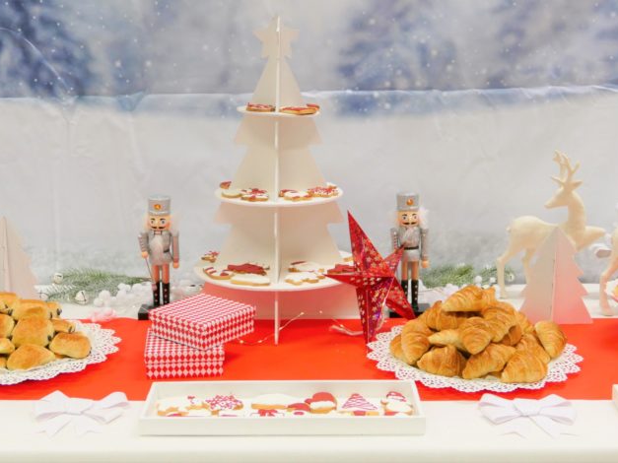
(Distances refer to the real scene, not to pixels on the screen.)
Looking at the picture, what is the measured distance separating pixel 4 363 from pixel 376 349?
78 centimetres

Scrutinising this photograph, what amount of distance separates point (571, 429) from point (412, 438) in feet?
0.94

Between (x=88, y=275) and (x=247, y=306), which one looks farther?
(x=88, y=275)

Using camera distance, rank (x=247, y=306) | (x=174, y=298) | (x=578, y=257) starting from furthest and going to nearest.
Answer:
1. (x=578, y=257)
2. (x=174, y=298)
3. (x=247, y=306)

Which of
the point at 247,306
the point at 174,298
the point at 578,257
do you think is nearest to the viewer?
the point at 247,306

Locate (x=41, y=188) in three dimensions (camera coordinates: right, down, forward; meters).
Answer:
(-0.82, -0.13, 2.99)

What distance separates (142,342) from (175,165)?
867 millimetres

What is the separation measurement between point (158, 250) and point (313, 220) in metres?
0.39

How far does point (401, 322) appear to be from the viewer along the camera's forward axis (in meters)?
2.37

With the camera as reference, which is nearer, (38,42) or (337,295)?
(337,295)

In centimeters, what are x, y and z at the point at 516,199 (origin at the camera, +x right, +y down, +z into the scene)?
(64, -10, 299)

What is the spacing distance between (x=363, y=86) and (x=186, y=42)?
54 cm

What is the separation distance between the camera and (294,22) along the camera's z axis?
285cm

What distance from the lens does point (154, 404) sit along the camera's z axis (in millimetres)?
1800

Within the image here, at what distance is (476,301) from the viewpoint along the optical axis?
79.5 inches

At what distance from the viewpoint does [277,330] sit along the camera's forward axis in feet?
7.26

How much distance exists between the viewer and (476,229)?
3.02 metres

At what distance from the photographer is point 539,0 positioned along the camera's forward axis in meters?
2.85

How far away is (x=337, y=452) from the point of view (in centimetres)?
165

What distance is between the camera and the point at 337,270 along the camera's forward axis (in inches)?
91.1

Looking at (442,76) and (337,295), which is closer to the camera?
(337,295)

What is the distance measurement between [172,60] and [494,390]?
1500 millimetres

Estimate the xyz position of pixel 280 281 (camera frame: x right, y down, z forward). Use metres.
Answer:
(-0.07, 0.12, 2.28)
